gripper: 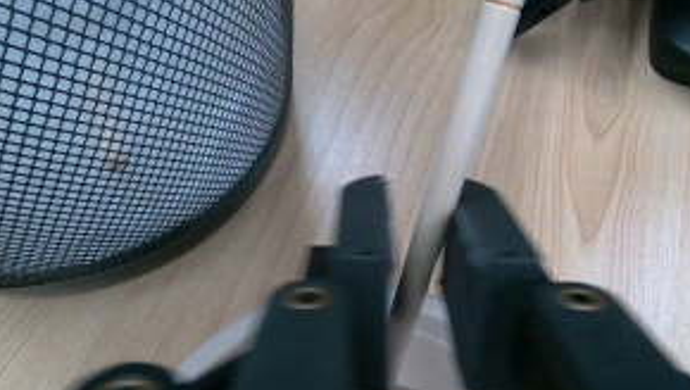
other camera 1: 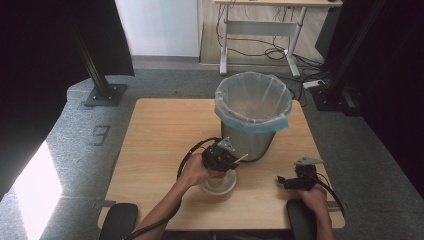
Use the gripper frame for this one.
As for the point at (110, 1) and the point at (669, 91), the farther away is the point at (669, 91).
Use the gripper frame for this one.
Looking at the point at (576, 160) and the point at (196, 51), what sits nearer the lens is the point at (196, 51).
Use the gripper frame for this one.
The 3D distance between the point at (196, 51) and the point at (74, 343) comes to 12.2 cm.
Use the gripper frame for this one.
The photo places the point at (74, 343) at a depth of 19.4 cm.
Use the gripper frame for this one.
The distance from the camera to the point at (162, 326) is 19.7 cm.
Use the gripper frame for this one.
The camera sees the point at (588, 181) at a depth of 23.0 cm.
